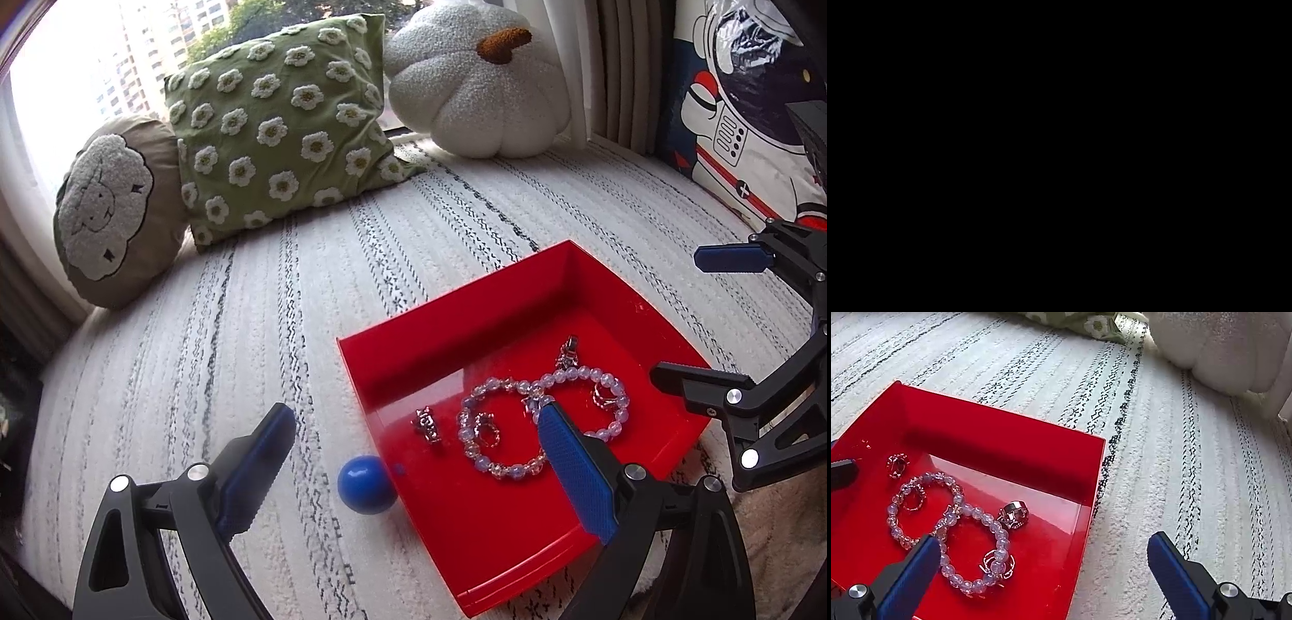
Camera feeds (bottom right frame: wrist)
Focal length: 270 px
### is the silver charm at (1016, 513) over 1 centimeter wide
Yes.

